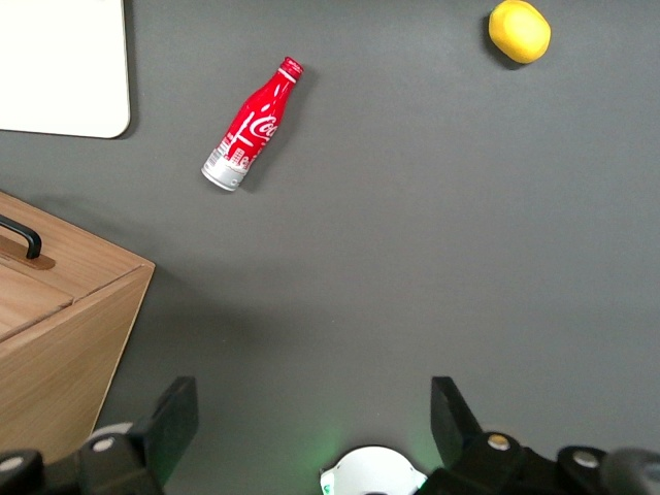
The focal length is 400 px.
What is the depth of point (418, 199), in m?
0.564
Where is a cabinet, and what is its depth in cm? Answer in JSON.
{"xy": [57, 330], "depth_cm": 40.7}
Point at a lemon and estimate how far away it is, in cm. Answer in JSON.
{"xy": [519, 32], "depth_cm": 47.1}
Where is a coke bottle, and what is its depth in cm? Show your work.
Location: (253, 124)
Edge pixels: (215, 185), (296, 61)
Size in pixels = sqrt((296 - 215)^2 + (185 - 61)^2) = 148 px
Physical size: about 18.8 cm
Depth = focal length * physical size / size in pixels = 400 * 18.8 / 148 = 50.8 cm
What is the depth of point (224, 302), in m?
0.616
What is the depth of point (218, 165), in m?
0.515
